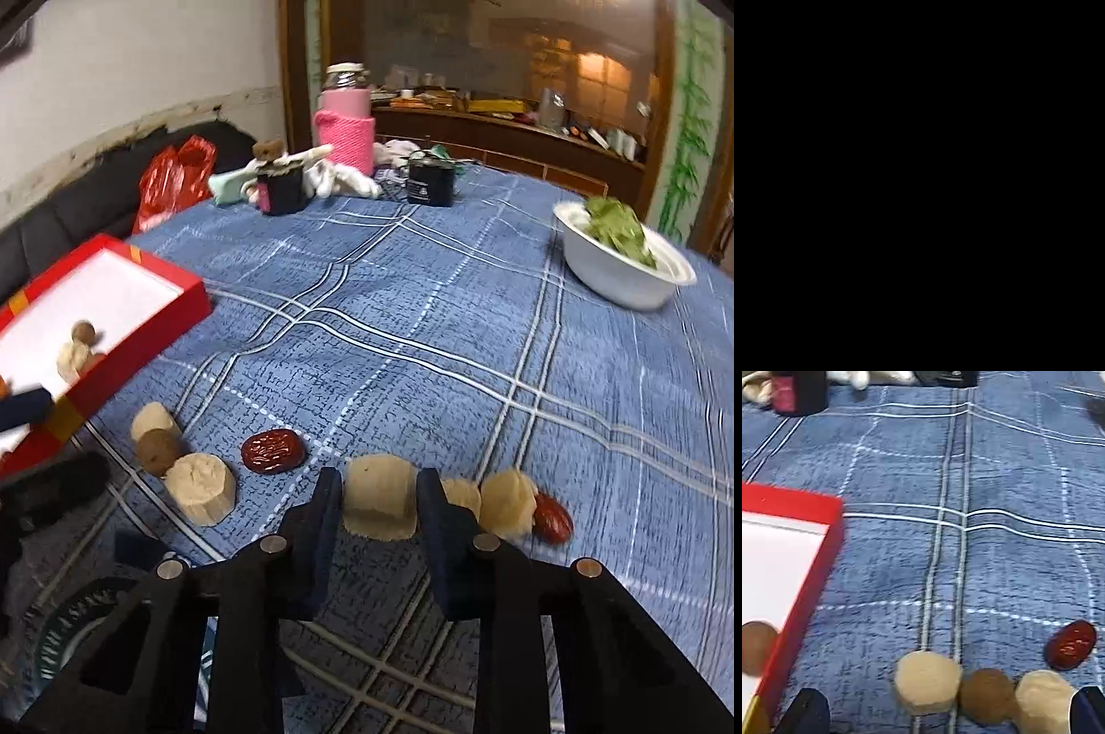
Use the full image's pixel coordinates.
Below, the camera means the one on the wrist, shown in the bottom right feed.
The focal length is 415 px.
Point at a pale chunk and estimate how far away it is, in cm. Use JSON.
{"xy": [925, 681], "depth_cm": 16.6}
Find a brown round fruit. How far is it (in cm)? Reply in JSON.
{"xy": [986, 695], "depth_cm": 15.4}
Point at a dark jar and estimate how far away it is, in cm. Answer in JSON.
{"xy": [798, 382], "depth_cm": 32.7}
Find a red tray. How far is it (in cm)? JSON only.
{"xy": [808, 600], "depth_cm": 18.6}
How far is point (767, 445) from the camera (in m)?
0.308
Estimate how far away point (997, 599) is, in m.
0.211
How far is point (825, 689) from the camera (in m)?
0.173
